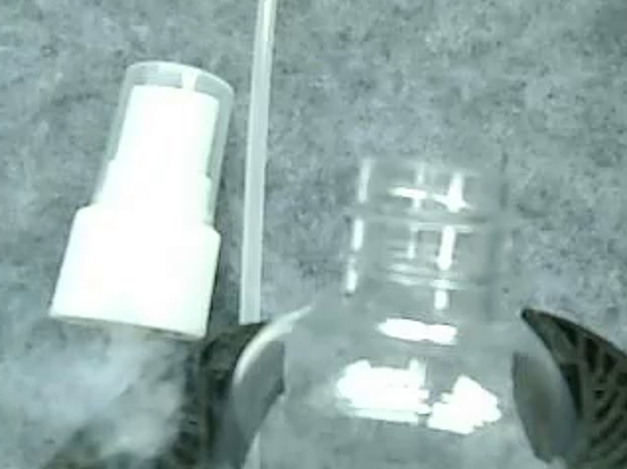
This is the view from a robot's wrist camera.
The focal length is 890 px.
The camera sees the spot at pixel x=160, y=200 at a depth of 138 mm.
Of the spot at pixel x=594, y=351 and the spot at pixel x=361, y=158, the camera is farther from the spot at pixel x=361, y=158.
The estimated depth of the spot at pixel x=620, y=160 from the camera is 150 mm.
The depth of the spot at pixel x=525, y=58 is 155 mm.
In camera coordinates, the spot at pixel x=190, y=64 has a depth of 159 mm.
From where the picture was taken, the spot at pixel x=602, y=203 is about 148 mm away.
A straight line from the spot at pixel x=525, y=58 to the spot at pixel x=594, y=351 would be 64 mm long.
